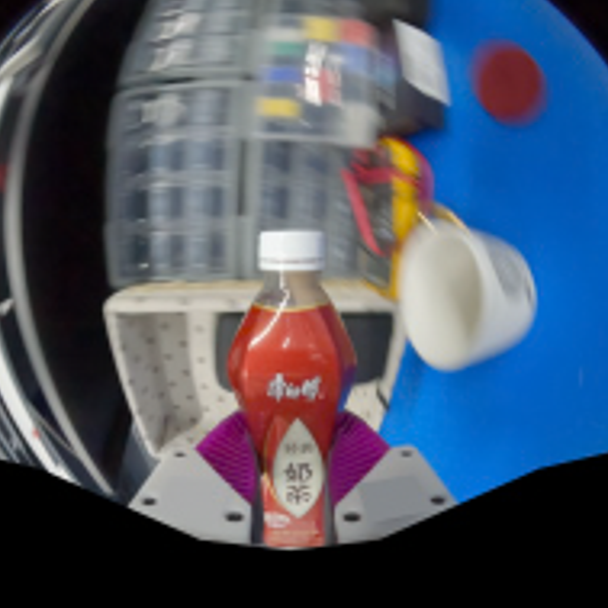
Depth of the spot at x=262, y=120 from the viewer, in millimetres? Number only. 269
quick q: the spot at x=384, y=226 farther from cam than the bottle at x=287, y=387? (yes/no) yes
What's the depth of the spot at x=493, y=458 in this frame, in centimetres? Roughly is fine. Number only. 18
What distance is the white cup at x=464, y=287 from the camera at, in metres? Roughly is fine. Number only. 0.20
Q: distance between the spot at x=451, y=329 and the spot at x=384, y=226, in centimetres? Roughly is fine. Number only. 16
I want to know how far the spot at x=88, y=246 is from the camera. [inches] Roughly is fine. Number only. 13
